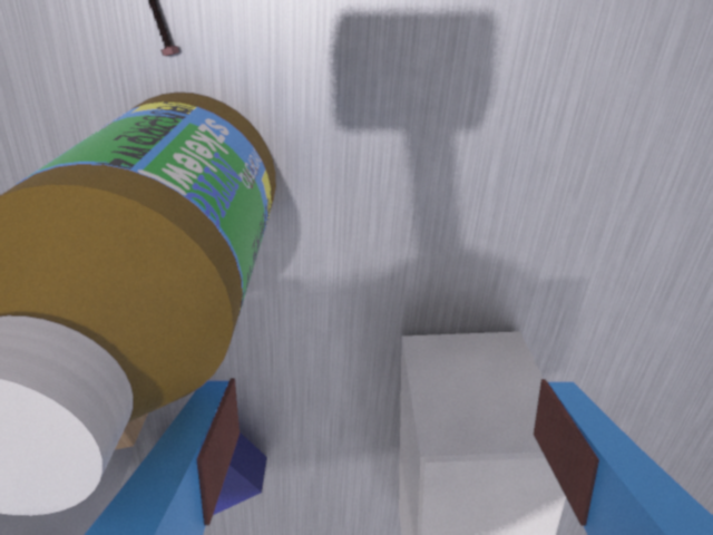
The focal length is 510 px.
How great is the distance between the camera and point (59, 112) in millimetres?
164

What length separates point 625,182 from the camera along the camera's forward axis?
180 millimetres

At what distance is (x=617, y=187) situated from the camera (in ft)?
0.593

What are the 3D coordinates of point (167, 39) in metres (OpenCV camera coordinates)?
(-0.055, -0.067, 0.151)

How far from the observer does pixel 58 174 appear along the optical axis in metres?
0.097

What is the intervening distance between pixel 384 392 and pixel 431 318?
0.144ft

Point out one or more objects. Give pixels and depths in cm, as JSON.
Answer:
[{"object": "bolt", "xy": [162, 30], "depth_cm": 15.0}, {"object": "block", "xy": [472, 438], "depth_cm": 16.4}, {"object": "bottle", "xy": [120, 285], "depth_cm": 8.8}]

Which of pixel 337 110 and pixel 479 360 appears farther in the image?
pixel 479 360

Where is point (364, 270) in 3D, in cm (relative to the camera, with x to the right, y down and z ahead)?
(0.3, 0.1, 19.5)

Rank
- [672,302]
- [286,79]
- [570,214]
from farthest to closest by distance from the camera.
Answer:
[672,302] > [570,214] > [286,79]

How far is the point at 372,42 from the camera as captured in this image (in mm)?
155

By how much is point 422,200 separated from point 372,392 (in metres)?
0.093

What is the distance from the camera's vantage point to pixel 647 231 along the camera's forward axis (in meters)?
0.190

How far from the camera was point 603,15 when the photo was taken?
0.502 ft

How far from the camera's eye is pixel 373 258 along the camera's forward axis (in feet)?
0.633

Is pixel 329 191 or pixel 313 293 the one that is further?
pixel 313 293

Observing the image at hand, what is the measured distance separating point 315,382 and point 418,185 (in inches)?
3.88

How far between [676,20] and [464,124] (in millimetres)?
68
